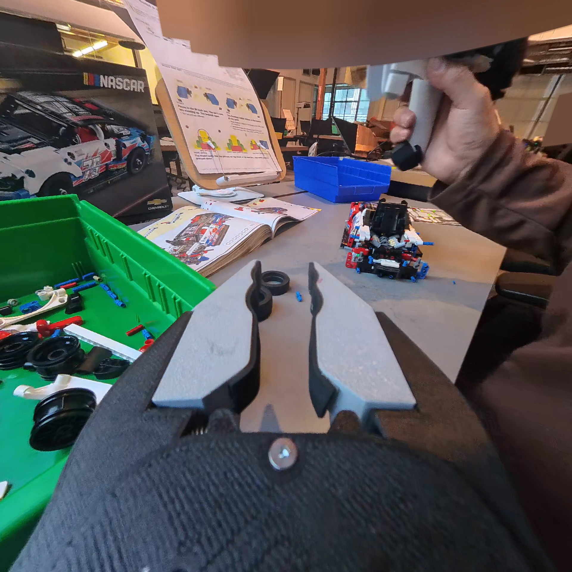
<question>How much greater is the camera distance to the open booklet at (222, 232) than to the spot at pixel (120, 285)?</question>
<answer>0.153 metres</answer>
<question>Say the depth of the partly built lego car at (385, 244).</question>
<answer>0.398 metres</answer>
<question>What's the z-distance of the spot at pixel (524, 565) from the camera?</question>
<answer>0.039 metres</answer>
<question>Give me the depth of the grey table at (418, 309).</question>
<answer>0.301 metres</answer>
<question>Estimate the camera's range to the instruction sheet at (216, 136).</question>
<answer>0.581 metres</answer>
